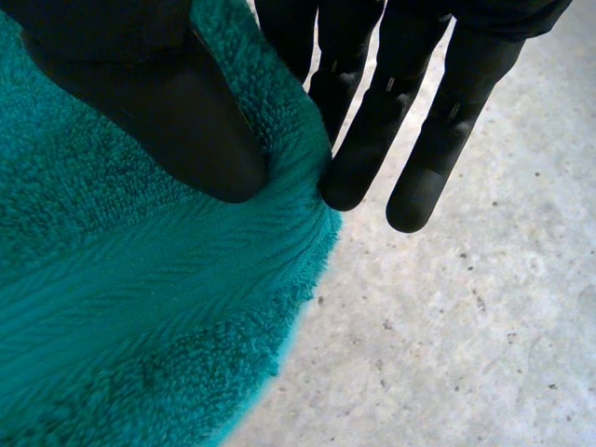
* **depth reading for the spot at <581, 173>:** 74.2 centimetres.
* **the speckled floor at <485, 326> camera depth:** 58.8 centimetres.
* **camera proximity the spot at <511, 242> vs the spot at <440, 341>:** The spot at <440, 341>.
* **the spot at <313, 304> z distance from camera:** 52.8 centimetres.
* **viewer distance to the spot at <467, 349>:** 56.8 centimetres.
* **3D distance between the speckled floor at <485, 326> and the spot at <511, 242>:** 16.4 centimetres.
